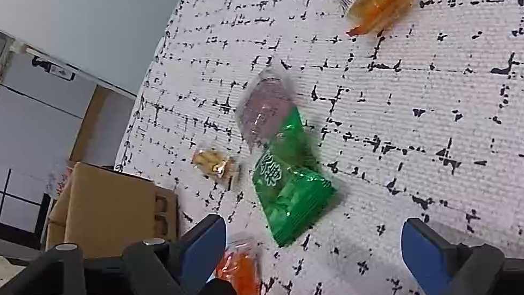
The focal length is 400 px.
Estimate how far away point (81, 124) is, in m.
2.330
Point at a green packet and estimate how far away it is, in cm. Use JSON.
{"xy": [293, 193], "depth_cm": 20.8}
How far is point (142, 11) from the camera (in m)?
1.333
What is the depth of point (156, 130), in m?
0.435
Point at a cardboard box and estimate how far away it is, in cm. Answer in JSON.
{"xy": [104, 210], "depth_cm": 28.4}
